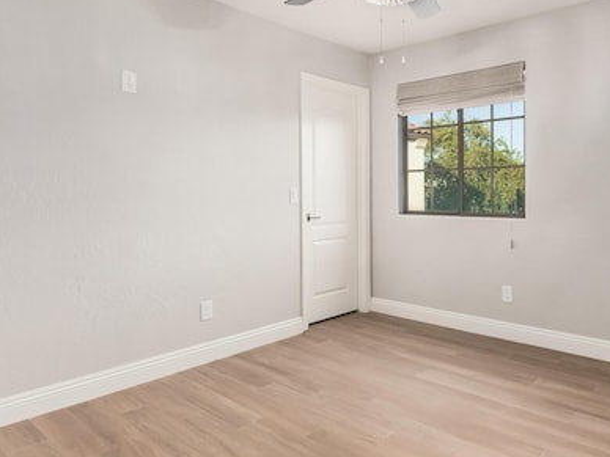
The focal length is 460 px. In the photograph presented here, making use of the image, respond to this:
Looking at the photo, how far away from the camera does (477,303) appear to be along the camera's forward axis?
12.4 ft

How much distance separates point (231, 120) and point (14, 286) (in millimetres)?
1668

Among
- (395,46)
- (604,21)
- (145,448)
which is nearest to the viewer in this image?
(145,448)

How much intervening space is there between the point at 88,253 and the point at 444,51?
312cm

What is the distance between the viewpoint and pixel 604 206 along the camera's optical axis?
296cm

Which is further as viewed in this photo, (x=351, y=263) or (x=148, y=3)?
(x=351, y=263)

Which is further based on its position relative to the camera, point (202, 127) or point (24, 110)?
point (202, 127)

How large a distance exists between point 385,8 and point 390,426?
2798 mm

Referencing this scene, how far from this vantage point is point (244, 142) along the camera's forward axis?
11.8 ft

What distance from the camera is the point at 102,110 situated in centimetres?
296

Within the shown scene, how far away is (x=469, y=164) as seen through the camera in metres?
3.87

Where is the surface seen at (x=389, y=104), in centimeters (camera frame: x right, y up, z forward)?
(83, 121, 434)

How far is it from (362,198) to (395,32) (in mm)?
1602

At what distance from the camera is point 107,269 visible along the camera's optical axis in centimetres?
304

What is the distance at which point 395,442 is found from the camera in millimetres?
2265

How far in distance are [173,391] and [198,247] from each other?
0.94 metres

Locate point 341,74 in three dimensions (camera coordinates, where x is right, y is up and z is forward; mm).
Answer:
(359, 1449, 4231)

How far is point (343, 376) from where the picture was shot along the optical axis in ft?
10.1

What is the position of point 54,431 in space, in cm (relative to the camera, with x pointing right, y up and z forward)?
(-122, -100, 263)

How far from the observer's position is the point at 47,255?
2.83 meters

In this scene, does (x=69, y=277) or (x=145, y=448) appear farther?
(x=69, y=277)

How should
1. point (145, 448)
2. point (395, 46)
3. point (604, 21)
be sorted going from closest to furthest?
point (145, 448) < point (604, 21) < point (395, 46)

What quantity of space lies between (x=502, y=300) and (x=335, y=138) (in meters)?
2.08
